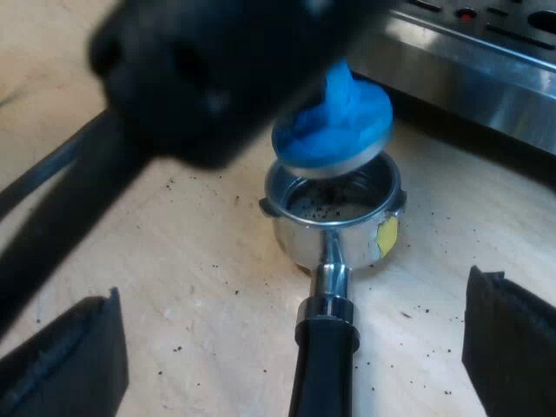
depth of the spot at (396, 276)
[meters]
0.24

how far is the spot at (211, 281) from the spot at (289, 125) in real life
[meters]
0.09

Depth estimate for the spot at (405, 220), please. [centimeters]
27

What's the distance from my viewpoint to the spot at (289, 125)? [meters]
0.21

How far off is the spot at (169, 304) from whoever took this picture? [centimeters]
24

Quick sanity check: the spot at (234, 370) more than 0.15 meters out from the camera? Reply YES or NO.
YES.

